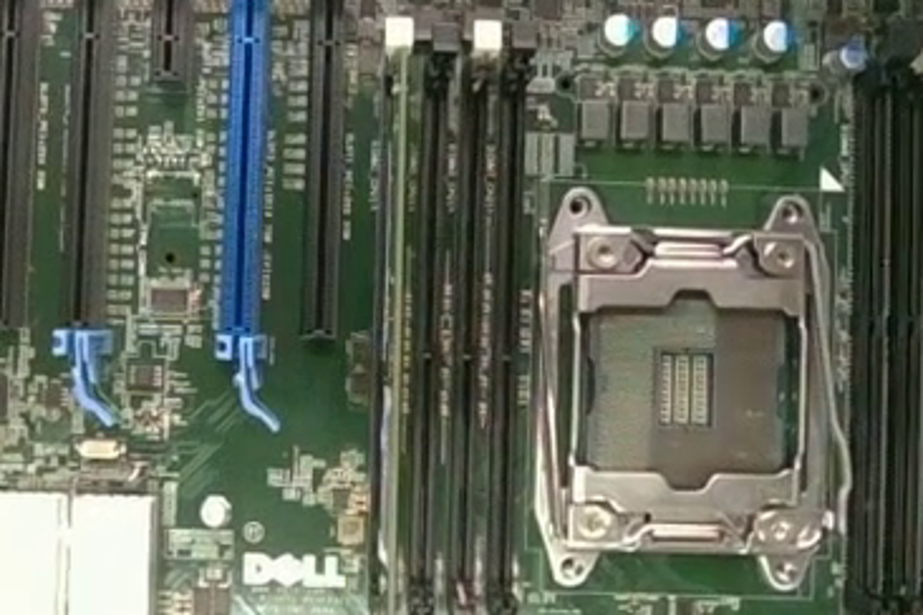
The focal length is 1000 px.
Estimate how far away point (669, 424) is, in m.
0.26
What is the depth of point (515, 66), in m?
0.25
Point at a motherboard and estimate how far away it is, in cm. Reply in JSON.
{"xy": [407, 235], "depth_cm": 26.3}
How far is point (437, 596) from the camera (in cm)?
25.9
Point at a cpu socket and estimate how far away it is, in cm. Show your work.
Position in the image: (692, 437)
Edge pixels: (689, 552), (693, 229)
Size in pixels = √((693 − 689)² + (552 − 229)²) = 323 px
True size ≈ 8.4 cm
Distance = focal length × true size ÷ size in pixels = 1000 × 8.4 ÷ 323 = 26.0 cm
